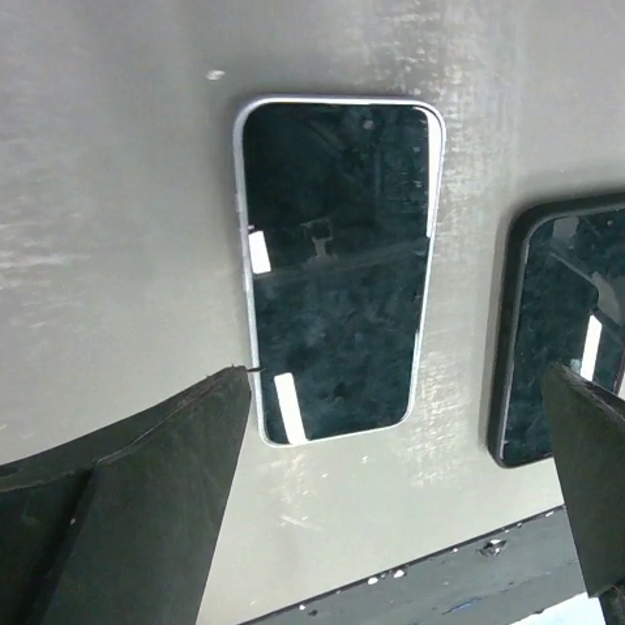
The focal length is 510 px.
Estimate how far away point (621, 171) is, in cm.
22.5
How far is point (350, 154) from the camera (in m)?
0.172
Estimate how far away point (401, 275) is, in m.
0.203
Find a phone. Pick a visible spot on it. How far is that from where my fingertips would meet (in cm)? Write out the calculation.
Where the fingertips would meet: at (393, 379), depth ≈ 14.9 cm
Phone: at (338, 175), depth ≈ 17.5 cm
Forward = object depth - fingertip depth = 17.5 - 14.9 = 2.6 cm
Right of the fingertips ≈ -1.9 cm
Down from the fingertips ≈ -6.7 cm
Straight-line distance = √(forward² + right² + down²) = √(2.6² + (-1.9)² + (-6.7)²) = 7.4 cm
